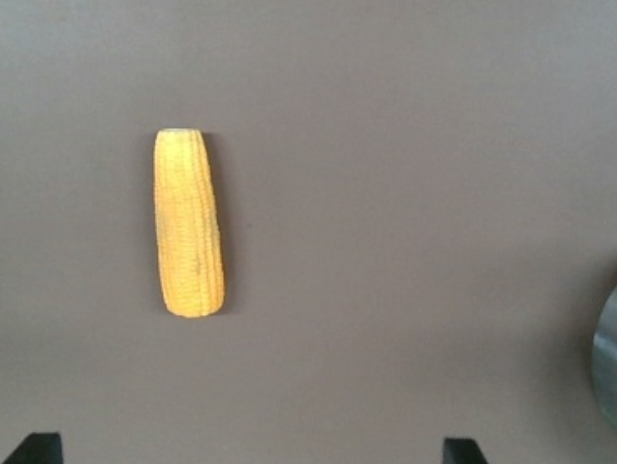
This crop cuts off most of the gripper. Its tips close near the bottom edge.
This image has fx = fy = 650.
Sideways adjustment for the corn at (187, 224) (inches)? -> Probably 3.0 in left.
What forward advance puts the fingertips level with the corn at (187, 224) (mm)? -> Roughly 349 mm.
